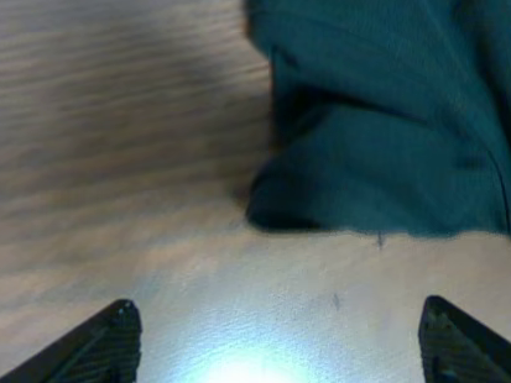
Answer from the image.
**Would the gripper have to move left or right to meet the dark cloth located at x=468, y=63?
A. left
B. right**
B

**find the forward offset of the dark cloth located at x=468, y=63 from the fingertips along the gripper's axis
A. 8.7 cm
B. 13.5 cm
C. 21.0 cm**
B

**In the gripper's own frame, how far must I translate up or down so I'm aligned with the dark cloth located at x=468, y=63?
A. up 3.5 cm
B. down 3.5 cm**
A

